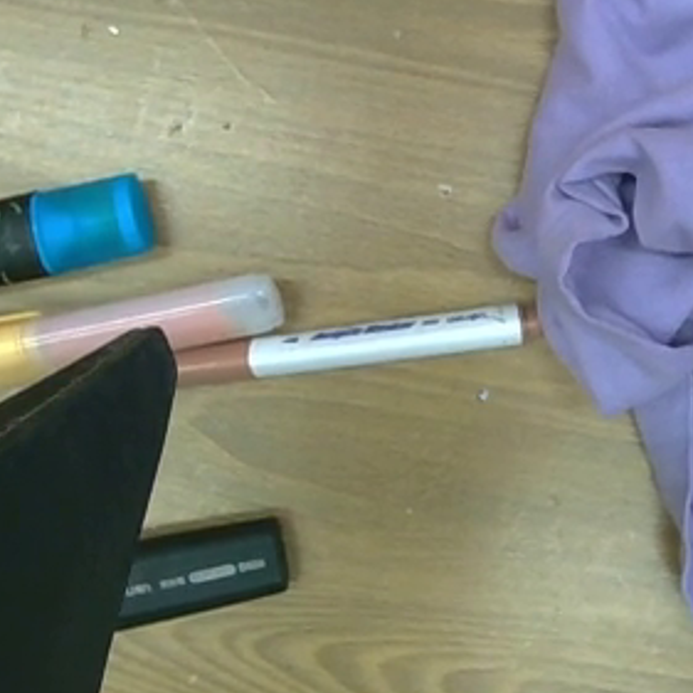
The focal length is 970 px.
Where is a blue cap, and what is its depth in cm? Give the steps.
Position in the image: (92, 223)
Edges: (36, 236), (149, 211)
Span in the image = sqrt((149 - 36)**2 + (236 - 211)**2) = 116 px
Physical span ~ 3.5 cm
Distance from the camera = focal length * physical span / span in the image = 970 * 3.5 / 116 = 29.3 cm
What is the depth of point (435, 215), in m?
0.317
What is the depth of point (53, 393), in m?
0.114
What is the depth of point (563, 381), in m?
0.316
